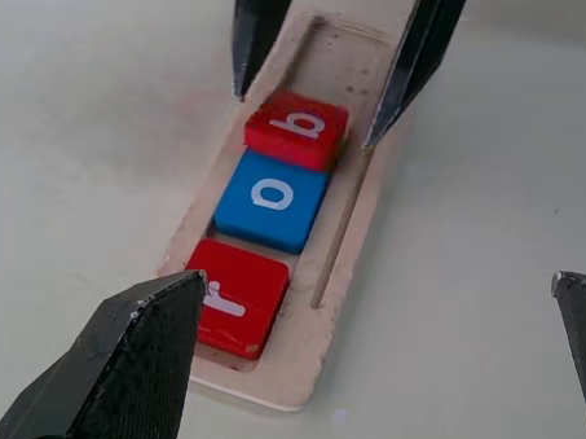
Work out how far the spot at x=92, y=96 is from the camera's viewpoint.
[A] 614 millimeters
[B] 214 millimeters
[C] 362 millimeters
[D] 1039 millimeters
B
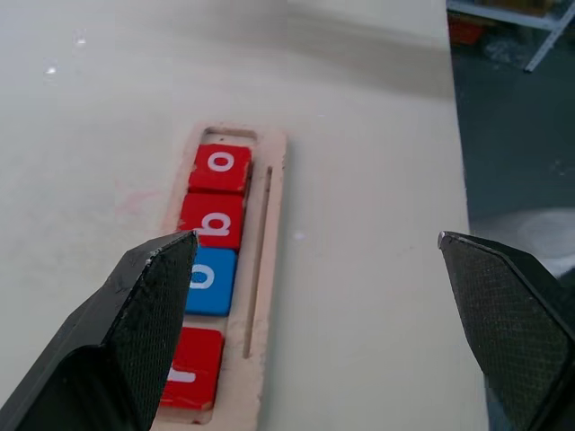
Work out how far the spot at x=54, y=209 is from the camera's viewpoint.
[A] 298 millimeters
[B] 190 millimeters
B
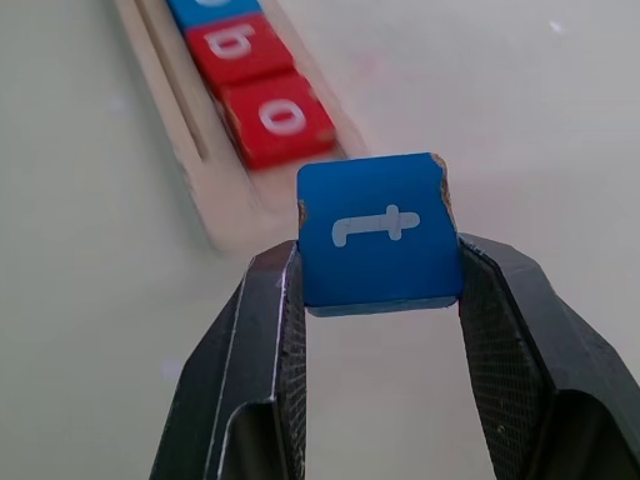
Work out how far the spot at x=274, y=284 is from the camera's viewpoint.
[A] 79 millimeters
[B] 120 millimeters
A
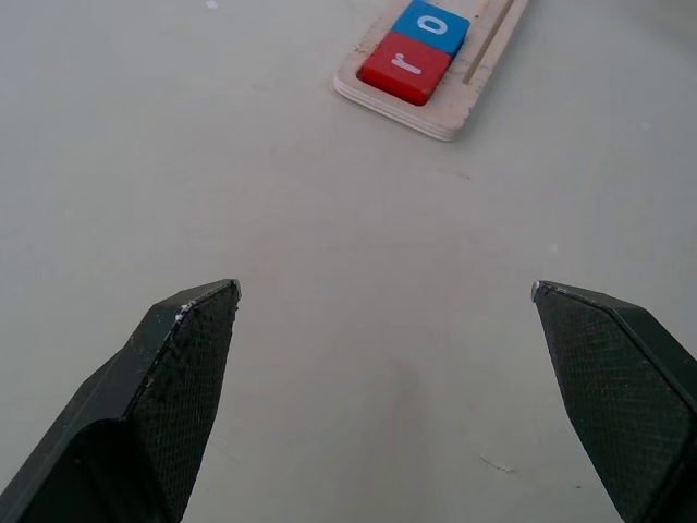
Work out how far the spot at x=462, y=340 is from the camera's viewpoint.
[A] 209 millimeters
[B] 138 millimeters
B
